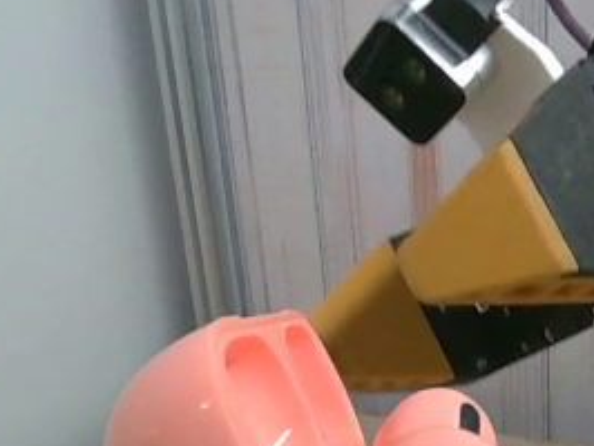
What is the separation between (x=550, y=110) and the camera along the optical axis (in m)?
0.21

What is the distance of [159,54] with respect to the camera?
926mm

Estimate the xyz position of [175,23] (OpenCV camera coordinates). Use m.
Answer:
(-0.116, -0.196, 0.913)

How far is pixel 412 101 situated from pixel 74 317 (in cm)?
66.1

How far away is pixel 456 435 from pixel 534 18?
738 millimetres

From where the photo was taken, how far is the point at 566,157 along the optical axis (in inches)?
8.23

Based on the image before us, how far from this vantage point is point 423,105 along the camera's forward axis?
1.016ft

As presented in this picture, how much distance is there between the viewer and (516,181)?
20.3 centimetres

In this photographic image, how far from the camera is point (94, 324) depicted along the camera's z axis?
3.045 ft

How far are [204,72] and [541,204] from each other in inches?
29.85

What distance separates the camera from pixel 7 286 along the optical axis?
2.724 feet

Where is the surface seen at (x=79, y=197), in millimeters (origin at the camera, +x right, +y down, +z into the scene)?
(-210, -23, 903)

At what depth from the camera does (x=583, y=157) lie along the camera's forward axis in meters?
0.21

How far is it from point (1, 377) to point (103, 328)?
135 mm

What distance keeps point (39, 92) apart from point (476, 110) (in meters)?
0.62

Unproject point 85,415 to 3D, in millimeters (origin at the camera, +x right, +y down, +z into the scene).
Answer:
(-215, 201, 923)

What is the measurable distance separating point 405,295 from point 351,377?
37mm

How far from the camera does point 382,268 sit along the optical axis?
12.55 inches
